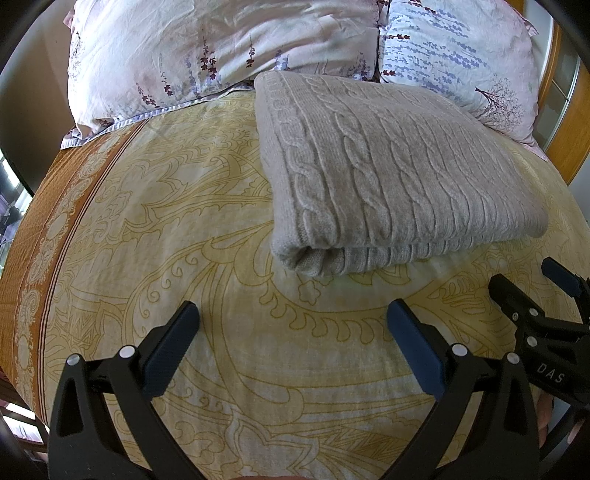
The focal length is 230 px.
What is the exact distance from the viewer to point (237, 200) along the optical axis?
0.153 metres

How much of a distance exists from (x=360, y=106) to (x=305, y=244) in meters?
0.096

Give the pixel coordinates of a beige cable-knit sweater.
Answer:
(387, 177)

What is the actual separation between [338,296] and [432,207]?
0.222 ft

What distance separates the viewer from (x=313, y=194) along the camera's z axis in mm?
92

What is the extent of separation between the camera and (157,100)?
232 mm

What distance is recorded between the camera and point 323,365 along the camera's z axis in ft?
0.316

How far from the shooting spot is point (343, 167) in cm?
9.8

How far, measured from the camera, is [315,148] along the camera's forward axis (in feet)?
0.331

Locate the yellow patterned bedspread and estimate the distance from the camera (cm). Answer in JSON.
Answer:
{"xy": [184, 229], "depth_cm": 14.0}

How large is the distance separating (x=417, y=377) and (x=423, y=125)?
14.4 centimetres

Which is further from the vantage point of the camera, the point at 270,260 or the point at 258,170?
the point at 258,170

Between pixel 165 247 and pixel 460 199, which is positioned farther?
pixel 165 247

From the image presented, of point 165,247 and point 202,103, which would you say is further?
point 202,103

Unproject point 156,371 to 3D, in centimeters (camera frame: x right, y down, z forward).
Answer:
(-5.0, 4.7, 6.1)

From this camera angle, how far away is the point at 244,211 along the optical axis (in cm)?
14.7

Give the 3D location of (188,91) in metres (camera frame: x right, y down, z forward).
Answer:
(-0.143, -0.203, 0.235)

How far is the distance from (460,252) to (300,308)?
0.119 metres

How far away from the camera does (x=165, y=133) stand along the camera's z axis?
21.9cm
